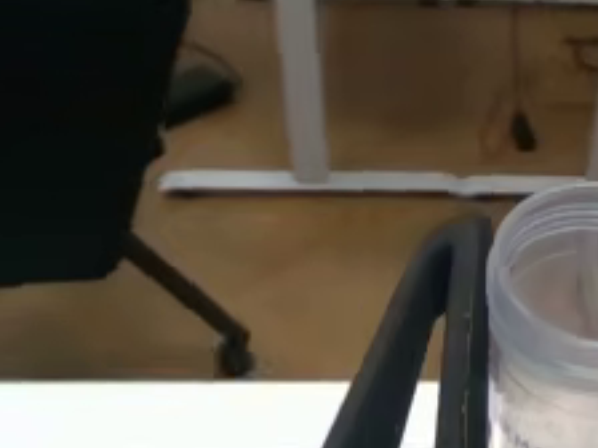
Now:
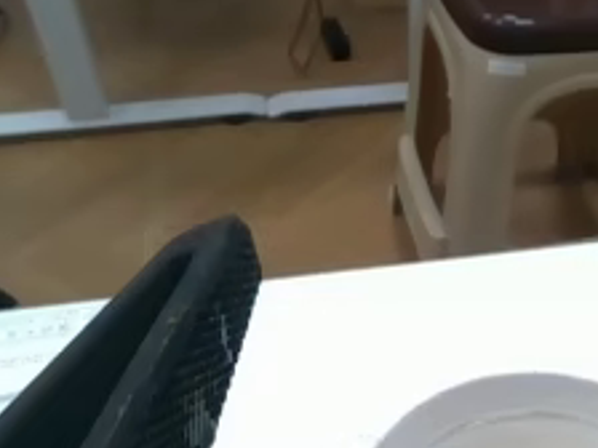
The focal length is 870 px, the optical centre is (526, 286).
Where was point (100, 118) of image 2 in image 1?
[321, 182]
